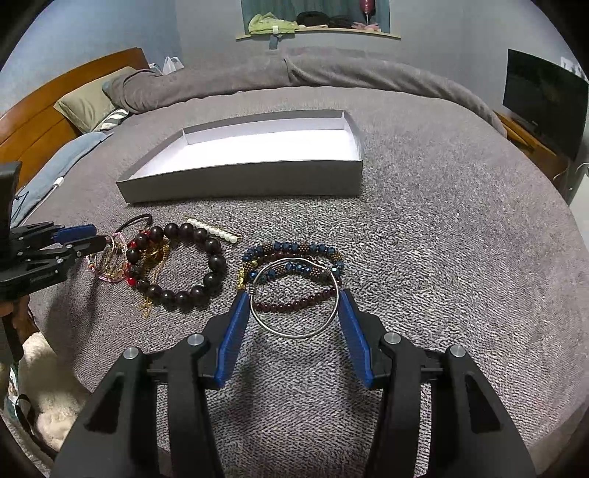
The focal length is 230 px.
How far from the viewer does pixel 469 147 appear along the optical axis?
0.276 meters

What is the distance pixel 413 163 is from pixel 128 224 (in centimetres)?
34.7

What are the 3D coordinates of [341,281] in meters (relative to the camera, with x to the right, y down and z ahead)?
(0.036, 0.029, 0.161)

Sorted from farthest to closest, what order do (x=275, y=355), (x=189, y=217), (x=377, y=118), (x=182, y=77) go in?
(x=182, y=77) → (x=377, y=118) → (x=189, y=217) → (x=275, y=355)

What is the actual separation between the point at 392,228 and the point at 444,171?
0.133 m

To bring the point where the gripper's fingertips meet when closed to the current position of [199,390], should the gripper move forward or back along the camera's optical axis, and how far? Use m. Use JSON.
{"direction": "back", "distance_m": 0.076}

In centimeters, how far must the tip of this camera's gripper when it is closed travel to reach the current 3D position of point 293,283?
3.7

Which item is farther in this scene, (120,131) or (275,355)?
(120,131)

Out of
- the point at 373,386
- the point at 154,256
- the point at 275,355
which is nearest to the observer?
the point at 373,386

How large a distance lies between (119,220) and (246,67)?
2.686 ft

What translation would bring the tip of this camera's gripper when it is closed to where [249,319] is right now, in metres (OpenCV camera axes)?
(-0.032, 0.021, 0.026)

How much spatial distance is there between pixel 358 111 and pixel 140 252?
46.1 centimetres

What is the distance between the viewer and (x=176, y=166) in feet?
1.011

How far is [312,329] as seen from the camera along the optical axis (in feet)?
0.476

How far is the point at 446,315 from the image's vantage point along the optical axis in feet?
0.433

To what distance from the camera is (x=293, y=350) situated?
0.137 meters

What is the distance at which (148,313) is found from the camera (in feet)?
0.525

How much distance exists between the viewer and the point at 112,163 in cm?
41.9

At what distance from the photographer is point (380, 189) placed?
206mm

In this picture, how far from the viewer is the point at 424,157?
0.249 m

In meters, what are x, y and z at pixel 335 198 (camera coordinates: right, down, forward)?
(0.041, -0.039, 0.204)

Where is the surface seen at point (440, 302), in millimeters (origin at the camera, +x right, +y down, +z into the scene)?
(111, 46, 139)

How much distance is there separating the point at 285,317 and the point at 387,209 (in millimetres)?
126

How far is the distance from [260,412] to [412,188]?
232mm

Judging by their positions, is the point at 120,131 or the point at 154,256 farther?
the point at 120,131

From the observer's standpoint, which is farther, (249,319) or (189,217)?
(189,217)

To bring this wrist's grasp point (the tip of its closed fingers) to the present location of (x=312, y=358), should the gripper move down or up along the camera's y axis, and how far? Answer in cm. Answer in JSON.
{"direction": "down", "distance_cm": 3.9}
